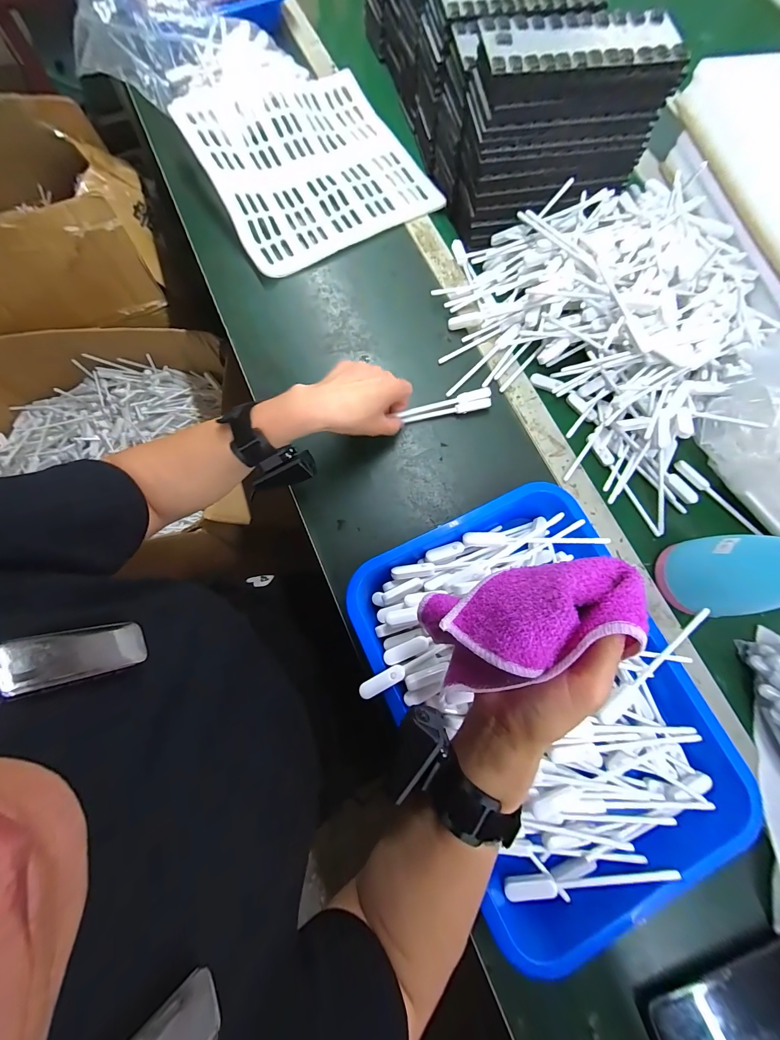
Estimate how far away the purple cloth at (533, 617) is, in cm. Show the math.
Edge pixels: (433, 641), (641, 577)
Real size ≈ 15.3 cm
Size in the image = √((641 - 433)² + (641 - 577)²) = 218 px
Focal length ≈ 360 px
Depth = focal length × real size / size in the image = 360 × 15.3 / 218 = 25.3 cm
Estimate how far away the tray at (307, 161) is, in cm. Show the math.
Edge pixels: (195, 90), (296, 273)
Real size ≈ 31.0 cm
Size in the image = √((296 - 195)² + (273 - 90)²) = 209 px
Depth = focal length × real size / size in the image = 360 × 31.0 / 209 = 53.4 cm
